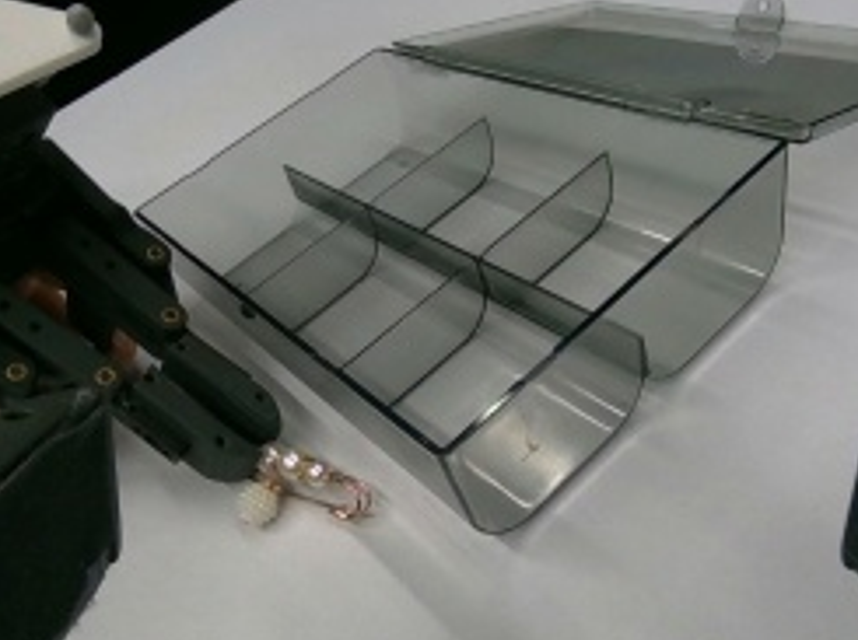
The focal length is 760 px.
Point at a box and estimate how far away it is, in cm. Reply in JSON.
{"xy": [579, 187], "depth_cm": 24.4}
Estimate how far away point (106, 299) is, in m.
0.23
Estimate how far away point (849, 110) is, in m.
0.20
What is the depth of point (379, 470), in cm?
21.9
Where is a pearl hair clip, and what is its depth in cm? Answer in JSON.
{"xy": [292, 473], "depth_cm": 21.9}
